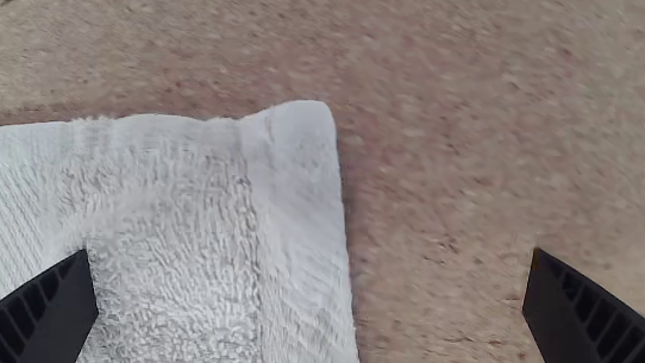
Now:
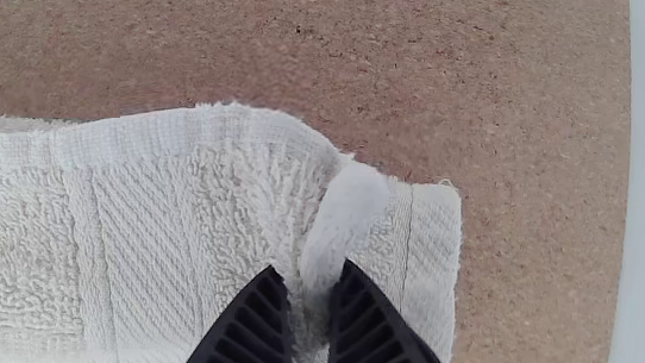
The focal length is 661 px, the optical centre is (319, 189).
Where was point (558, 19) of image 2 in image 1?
[633, 264]
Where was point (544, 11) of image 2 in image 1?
[609, 256]
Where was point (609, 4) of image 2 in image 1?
out of view
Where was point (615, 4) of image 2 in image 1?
out of view
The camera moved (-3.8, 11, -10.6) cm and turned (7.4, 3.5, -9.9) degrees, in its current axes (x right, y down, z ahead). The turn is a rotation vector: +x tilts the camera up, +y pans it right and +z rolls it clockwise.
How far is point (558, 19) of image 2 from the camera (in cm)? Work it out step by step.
Match in image 1: (633, 264)
Lens distortion: too large to triangulate
Estimated depth ≈ 23.3 cm
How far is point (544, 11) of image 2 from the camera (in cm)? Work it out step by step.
Match in image 1: (609, 256)
Lens distortion: too large to triangulate
Estimated depth ≈ 23.4 cm
